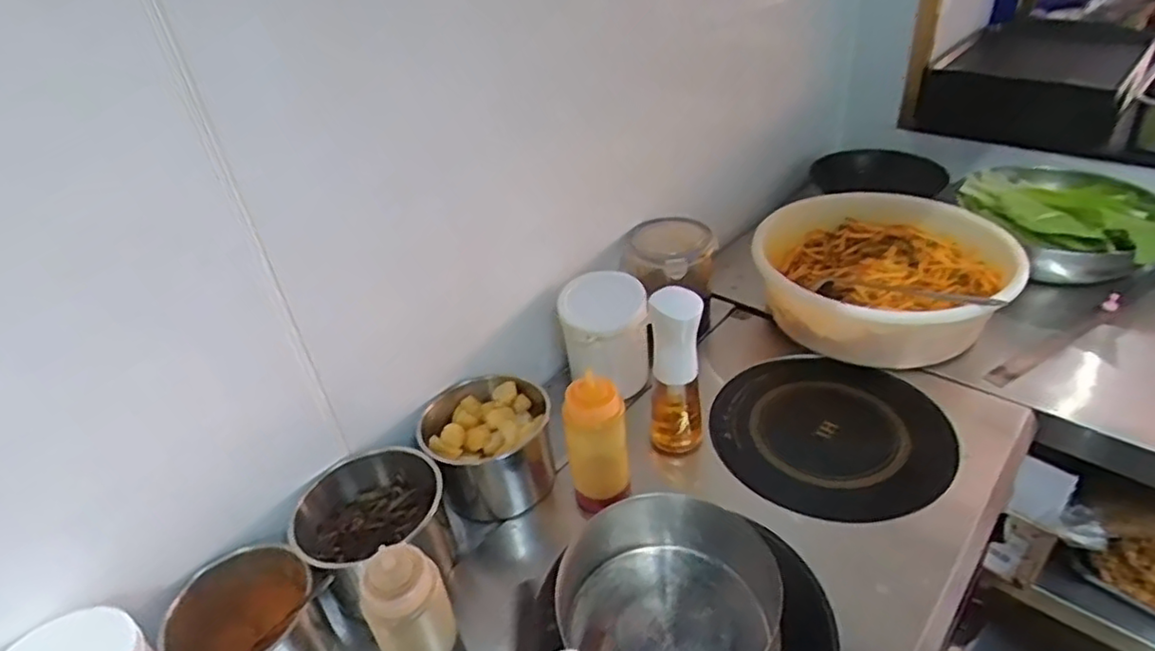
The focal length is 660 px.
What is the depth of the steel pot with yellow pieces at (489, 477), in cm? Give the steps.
Edges: (488, 375), (488, 522)
True span ~ 18.8 cm
Apparent span = 522 - 375 = 147 px
Distance = focal length * true span / apparent span = 660 * 18.8 / 147 = 84.4 cm
